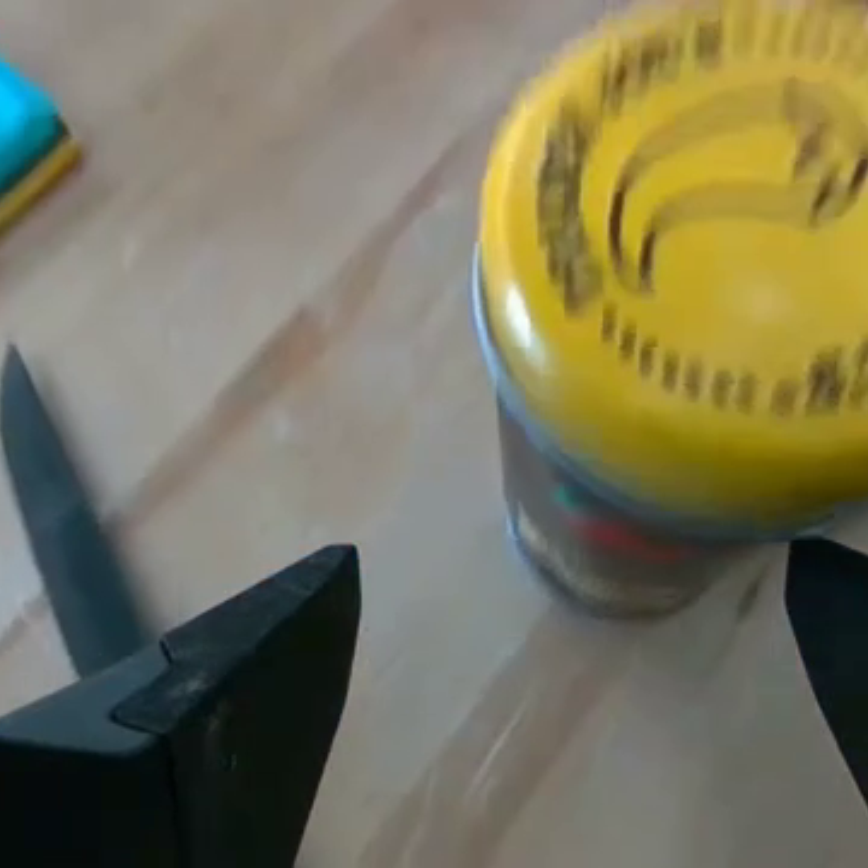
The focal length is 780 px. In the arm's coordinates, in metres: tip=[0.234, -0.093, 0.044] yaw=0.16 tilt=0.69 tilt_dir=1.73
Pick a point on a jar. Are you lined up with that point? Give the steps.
Jar: pixel (765, 268)
Where the gripper would land if lowered vertically: (564, 578)
Gap right in the picture ≈ 0.015 m
Gap up in the picture ≈ 0.020 m
Picture right, in the arm's axes = (cos(yaw), sin(yaw)) = (cos(0.16), sin(0.16)) = (0.987, 0.159)
Picture up, in the arm's axes = (-sin(yaw), cos(yaw)) = (-0.159, 0.987)
Move = gap right × picture right + gap up × picture up = 0.015 × (0.987, 0.159) + 0.020 × (-0.159, 0.987) = (0.012, 0.022) m
Target = tip + move = (0.234, -0.093) + (0.012, 0.022) = (0.246, -0.071) m
Distance to move = √(0.012² + 0.022²) = 0.025 m
Lined up (within 0.02 m)? 0.025 ≥ 0.02, so no
